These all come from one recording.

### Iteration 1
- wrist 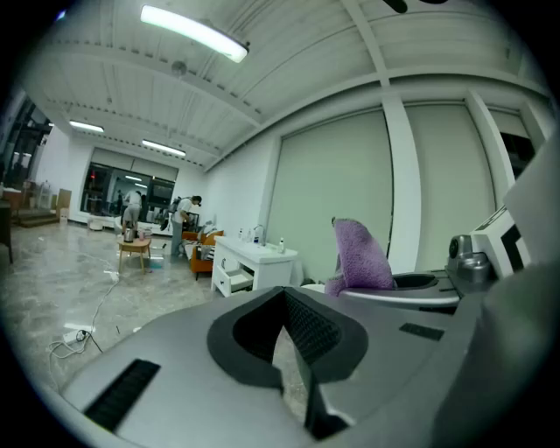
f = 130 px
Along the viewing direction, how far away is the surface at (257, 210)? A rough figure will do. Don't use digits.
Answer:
six feet
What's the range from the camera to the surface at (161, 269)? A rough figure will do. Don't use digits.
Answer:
six feet

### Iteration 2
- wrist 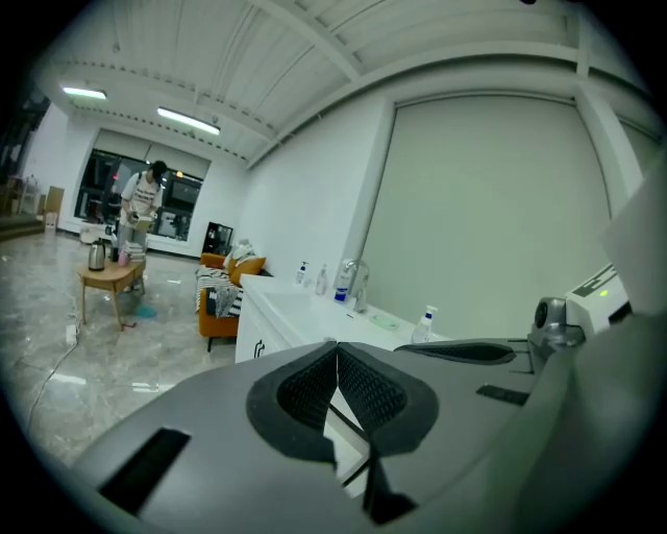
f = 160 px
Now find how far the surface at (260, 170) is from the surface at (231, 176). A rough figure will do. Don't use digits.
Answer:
four feet
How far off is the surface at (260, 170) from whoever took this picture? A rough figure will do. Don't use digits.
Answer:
ten feet
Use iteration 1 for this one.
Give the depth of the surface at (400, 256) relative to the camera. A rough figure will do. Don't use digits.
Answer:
three feet

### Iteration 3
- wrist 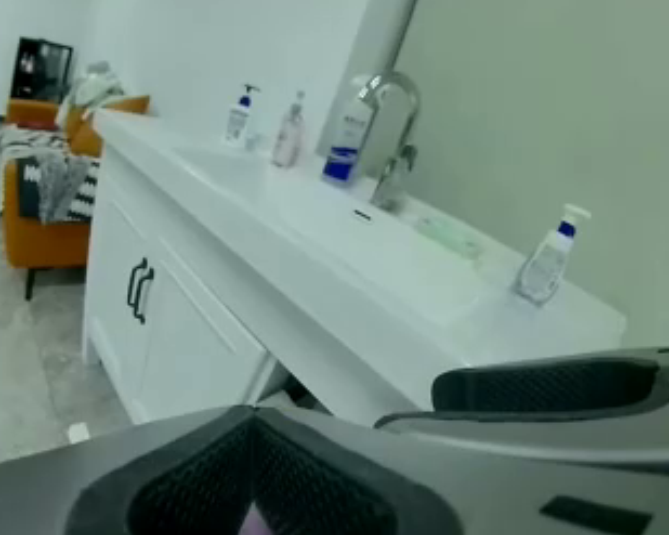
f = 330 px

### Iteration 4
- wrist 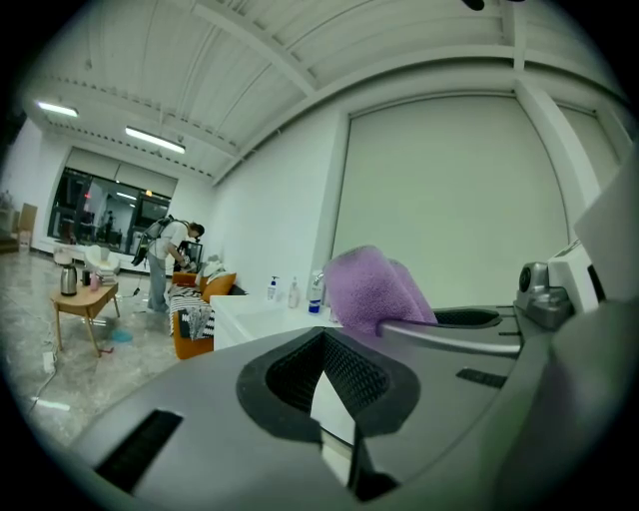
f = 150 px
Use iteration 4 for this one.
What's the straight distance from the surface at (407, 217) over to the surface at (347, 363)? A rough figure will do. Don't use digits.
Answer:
three feet
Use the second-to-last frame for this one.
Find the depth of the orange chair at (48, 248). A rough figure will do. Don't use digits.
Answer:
three feet
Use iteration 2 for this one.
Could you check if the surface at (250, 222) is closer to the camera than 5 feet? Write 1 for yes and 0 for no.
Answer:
0
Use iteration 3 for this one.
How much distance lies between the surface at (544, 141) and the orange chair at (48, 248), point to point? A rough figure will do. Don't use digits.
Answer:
five feet
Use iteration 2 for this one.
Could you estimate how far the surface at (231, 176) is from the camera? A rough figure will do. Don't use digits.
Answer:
eleven feet
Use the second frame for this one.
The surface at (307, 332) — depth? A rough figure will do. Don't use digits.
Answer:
two feet
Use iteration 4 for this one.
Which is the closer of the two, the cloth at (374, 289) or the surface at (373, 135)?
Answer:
the cloth at (374, 289)
